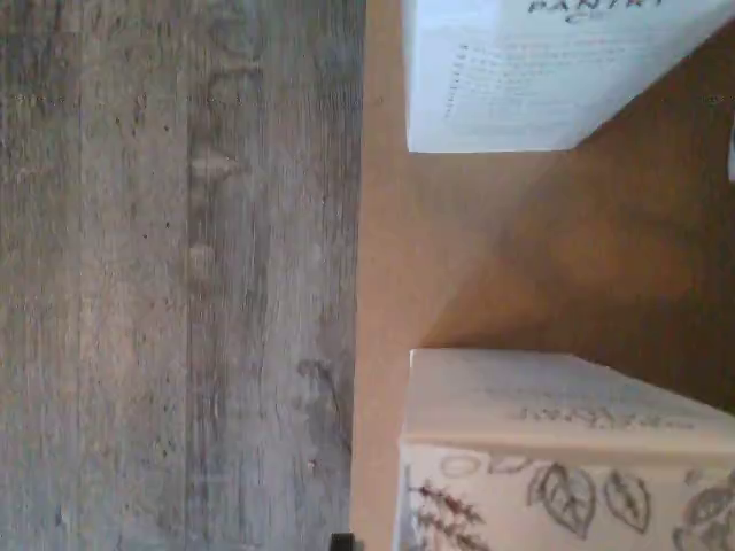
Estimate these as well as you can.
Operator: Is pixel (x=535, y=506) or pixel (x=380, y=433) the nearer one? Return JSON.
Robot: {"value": "pixel (x=535, y=506)"}
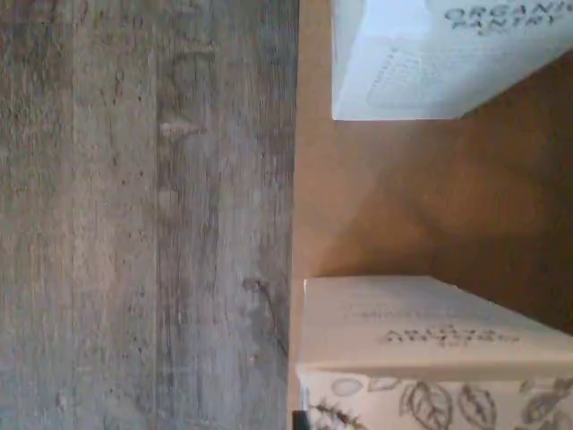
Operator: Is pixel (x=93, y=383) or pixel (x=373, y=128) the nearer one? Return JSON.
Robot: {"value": "pixel (x=373, y=128)"}
